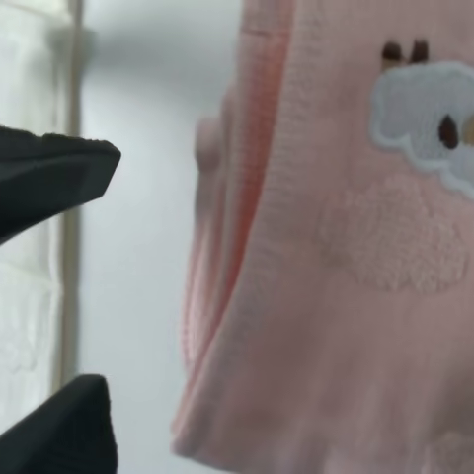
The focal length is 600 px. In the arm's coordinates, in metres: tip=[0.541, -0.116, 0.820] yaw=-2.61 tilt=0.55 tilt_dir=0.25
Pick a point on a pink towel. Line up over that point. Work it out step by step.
Pink towel: at (402, 234)
Spot straight below the gripper: (373, 326)
Gap right in the image ≈ 0.006 m
Gap up in the image ≈ 0.024 m
Image right, in the arm's axes = (cos(yaw), sin(yaw)) = (cos(-2.61), sin(-2.61)) = (-0.862, -0.507)
Image up, in the arm's axes = (-sin(yaw), cos(yaw)) = (0.507, -0.862)
Move = gap right · image right + gap up · image up = 0.006 · (-0.862, -0.507) + 0.024 · (0.507, -0.862) = (0.007, -0.024) m
New position = tip + move = (0.541, -0.116) + (0.007, -0.024) = (0.548, -0.140) m
Length of the move = √(0.007² + (-0.024)²) = 0.025 m
Lined up to begin with (within 0.02 m)? 0.025 ≥ 0.02, so no
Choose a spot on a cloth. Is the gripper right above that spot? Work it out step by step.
Cloth: at (23, 84)
Spot straight below the gripper: (373, 326)
Gap right in the image ≈ -0.171 m
Gap up in the image ≈ 0.058 m
Image right, in the arm's axes = (cos(yaw), sin(yaw)) = (cos(-2.61), sin(-2.61)) = (-0.862, -0.507)
Image up, in the arm's axes = (-sin(yaw), cos(yaw)) = (0.507, -0.862)
Move = gap right · image right + gap up · image up = -0.171 · (-0.862, -0.507) + 0.058 · (0.507, -0.862) = (0.177, 0.037) m
New position = tip + move = (0.541, -0.116) + (0.177, 0.037) = (0.718, -0.079) m
Length of the move = √(0.177² + 0.037²) = 0.181 m
Lined up (within 0.02 m)? 0.181 ≥ 0.02, so no
